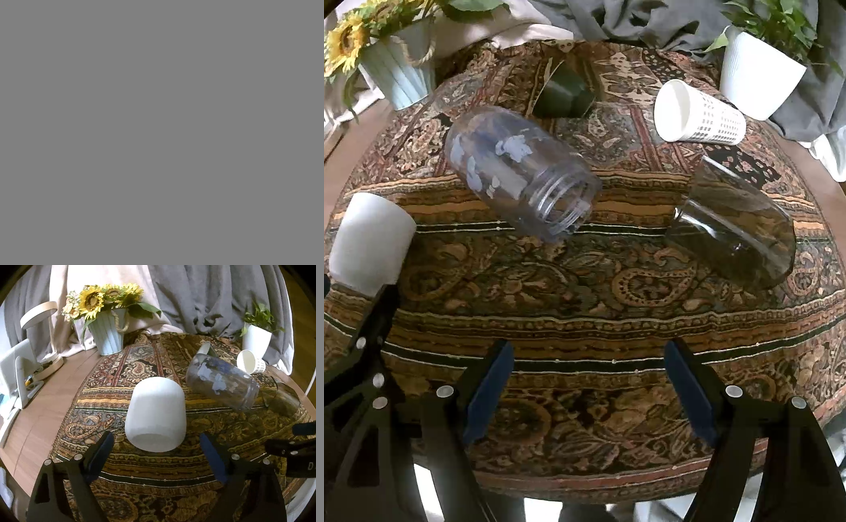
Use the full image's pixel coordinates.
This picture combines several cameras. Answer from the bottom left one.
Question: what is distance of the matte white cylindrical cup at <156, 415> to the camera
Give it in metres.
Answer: 0.105 metres

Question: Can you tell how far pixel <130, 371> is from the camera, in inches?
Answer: 11.2 inches

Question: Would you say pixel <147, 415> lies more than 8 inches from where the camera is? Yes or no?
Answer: no

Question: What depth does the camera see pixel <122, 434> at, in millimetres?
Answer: 156 millimetres

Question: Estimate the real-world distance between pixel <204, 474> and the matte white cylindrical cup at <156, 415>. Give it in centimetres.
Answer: 8.9 centimetres

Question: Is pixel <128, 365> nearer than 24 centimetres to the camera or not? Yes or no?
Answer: no

